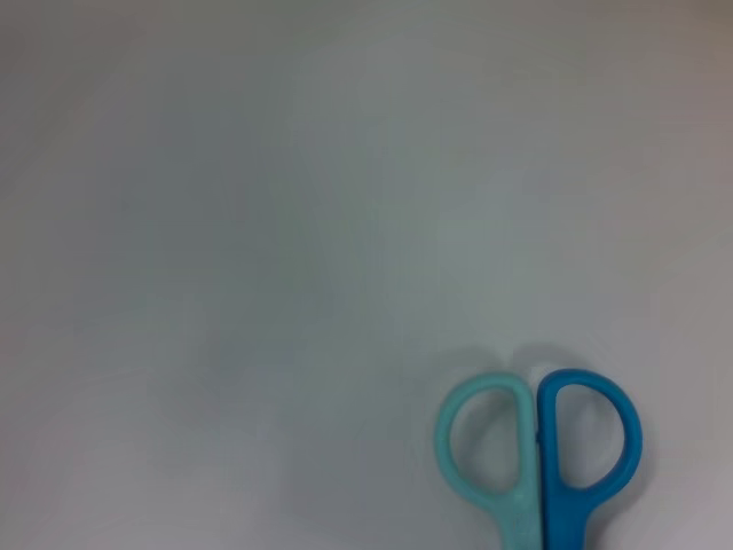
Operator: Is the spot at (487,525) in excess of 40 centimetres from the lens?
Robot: No.
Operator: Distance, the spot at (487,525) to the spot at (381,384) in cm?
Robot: About 4.6 centimetres.
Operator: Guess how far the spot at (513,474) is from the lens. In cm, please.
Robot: About 18.7 centimetres.
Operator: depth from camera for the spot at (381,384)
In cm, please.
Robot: About 19.1 centimetres.
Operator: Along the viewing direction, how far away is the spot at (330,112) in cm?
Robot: About 20.2 centimetres.
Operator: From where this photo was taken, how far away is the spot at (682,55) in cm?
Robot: About 19.9 centimetres.
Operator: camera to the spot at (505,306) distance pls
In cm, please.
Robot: About 19.2 centimetres.
